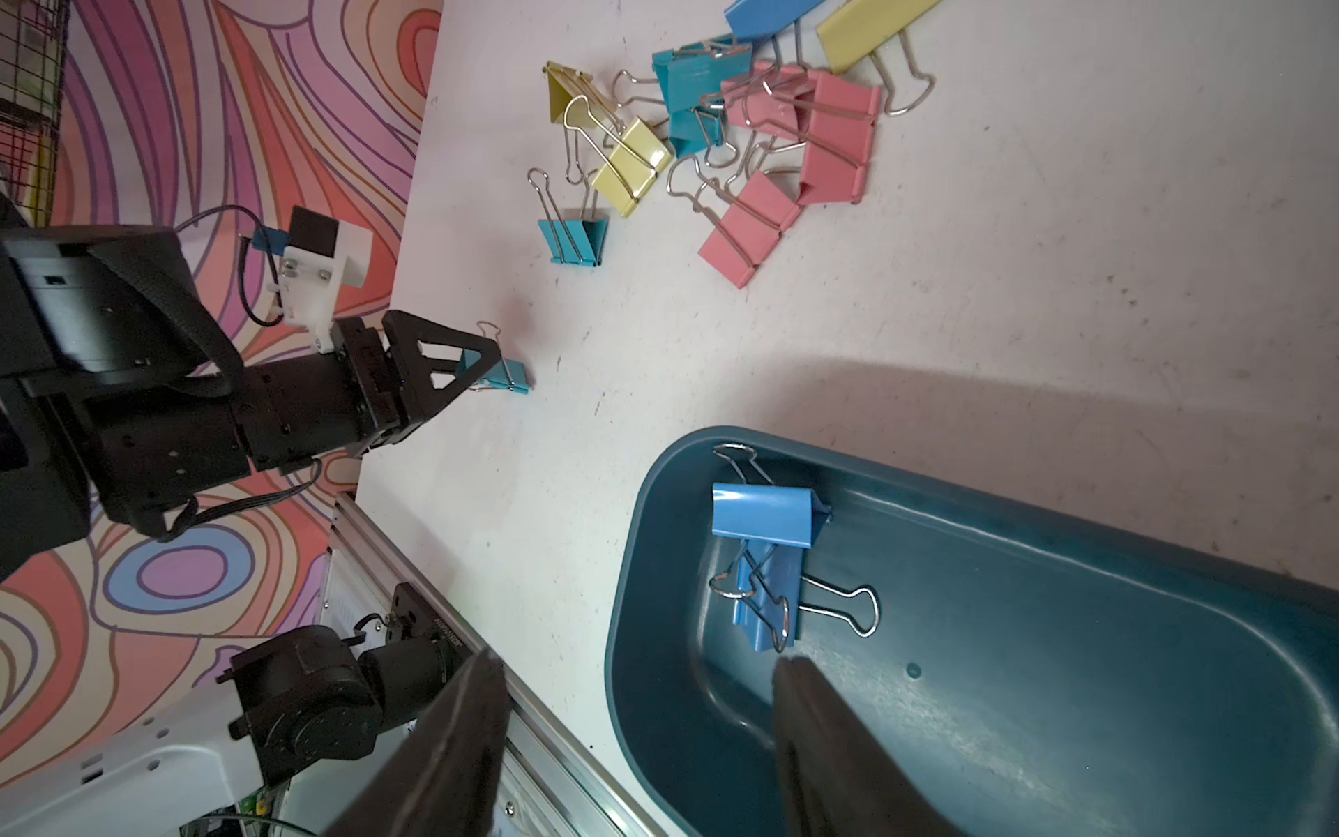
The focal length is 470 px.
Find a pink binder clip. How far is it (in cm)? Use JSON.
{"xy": [760, 216], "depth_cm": 25.9}
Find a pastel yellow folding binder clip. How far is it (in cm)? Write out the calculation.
Position in the image: (639, 158)
Edges: (567, 105), (650, 186)
Span in pixels = √((650 − 567)² + (186 − 105)²) = 116 px
Physical span ≈ 8.2 cm
Distance from the camera = focal length × physical span / span in pixels = 470 × 8.2 / 116 = 33.2 cm
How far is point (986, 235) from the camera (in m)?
0.206
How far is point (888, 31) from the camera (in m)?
0.231
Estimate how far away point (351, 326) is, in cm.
28.2
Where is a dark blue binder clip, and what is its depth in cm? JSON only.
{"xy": [774, 515], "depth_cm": 22.2}
